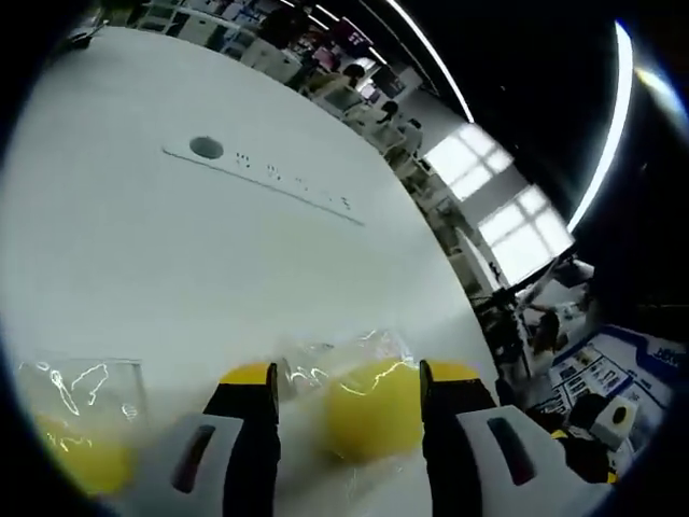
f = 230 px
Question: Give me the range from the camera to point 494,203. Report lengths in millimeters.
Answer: 4047 mm

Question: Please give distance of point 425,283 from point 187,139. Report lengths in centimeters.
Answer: 43.1 cm

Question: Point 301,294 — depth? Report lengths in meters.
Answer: 0.183 m

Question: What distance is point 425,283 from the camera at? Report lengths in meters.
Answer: 0.412 m

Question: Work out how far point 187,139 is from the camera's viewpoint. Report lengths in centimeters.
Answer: 16.9 cm

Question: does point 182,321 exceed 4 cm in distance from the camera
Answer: yes

